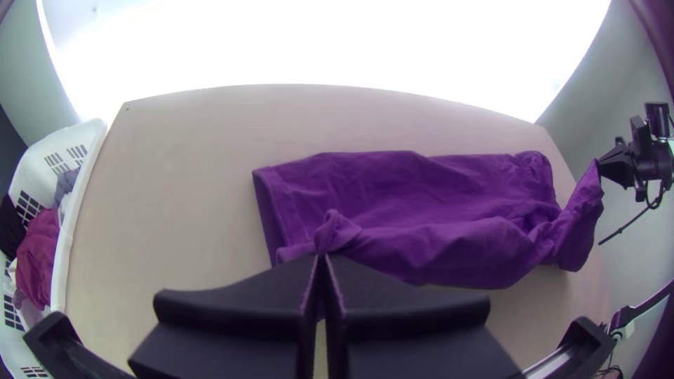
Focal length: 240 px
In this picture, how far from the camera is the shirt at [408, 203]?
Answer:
0.281 m
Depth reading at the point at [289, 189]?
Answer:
0.246 m
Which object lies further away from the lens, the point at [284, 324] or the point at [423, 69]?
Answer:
the point at [423, 69]
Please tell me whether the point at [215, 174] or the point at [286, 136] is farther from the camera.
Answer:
the point at [286, 136]
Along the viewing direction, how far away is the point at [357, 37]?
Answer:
0.521 m
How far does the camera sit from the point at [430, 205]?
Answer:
0.286 m
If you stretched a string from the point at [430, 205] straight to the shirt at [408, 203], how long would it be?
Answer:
0.034 m
